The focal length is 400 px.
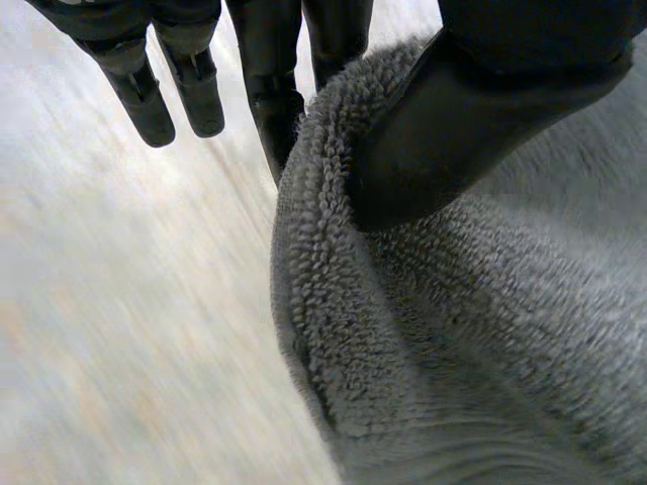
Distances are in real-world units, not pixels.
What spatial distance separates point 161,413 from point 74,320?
17.0cm

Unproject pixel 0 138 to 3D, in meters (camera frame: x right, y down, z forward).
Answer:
(-0.487, -0.161, 0.592)

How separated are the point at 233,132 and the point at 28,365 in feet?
1.46

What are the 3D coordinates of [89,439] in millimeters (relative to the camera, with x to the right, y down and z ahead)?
(-284, 234, 475)

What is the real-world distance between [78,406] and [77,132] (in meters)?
0.41

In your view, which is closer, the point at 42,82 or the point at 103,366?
the point at 103,366

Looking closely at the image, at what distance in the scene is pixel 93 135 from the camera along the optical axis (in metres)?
0.62

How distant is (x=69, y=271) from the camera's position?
543 mm

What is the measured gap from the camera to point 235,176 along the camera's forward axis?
0.65 m

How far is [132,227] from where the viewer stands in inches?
22.97

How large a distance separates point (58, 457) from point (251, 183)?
443 millimetres

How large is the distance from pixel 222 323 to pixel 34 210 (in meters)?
0.32

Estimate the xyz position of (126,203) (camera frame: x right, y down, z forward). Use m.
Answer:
(-0.298, -0.064, 0.595)

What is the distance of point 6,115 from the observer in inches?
23.88

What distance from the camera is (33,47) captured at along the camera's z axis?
2.175 ft

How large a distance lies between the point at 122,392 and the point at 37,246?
0.24 metres

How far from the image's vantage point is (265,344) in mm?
559

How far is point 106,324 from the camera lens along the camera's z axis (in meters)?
0.53

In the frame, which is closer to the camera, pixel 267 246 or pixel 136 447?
pixel 136 447

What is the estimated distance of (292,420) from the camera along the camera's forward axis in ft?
1.73

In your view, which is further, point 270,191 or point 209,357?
point 270,191
